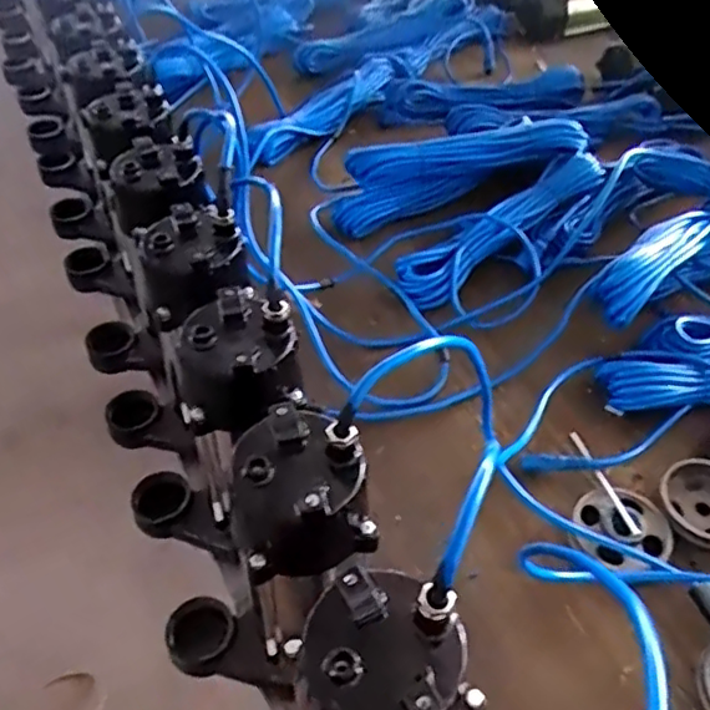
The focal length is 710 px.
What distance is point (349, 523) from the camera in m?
0.468

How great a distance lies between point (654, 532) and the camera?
0.675 metres

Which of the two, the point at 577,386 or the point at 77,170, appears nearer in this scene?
the point at 577,386

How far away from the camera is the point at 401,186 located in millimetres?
1031

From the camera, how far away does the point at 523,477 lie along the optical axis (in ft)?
2.387

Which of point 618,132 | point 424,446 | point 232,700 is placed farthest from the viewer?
point 232,700

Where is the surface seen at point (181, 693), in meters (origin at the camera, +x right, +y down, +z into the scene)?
(-0.333, 0.649, 1.365)

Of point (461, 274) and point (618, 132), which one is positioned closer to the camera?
point (461, 274)

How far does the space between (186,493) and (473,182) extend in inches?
24.98

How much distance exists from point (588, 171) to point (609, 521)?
0.563 meters

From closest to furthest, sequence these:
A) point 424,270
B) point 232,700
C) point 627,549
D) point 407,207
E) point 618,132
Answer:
point 627,549 → point 424,270 → point 407,207 → point 618,132 → point 232,700

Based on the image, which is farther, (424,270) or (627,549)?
(424,270)

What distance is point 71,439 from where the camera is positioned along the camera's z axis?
1941mm

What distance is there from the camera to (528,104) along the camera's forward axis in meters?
1.221

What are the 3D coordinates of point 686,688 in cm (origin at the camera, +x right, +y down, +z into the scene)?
(27.3, 27.4, 58.5)

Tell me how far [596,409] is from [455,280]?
0.774ft

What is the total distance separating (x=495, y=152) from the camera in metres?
1.041

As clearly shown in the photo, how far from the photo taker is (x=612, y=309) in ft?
2.633

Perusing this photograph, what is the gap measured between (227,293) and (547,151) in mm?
666

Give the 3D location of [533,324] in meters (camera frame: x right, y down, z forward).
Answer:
(0.222, -0.038, 0.882)

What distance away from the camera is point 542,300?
0.909 metres

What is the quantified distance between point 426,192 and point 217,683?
39.45 inches

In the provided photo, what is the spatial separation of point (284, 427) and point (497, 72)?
4.076ft
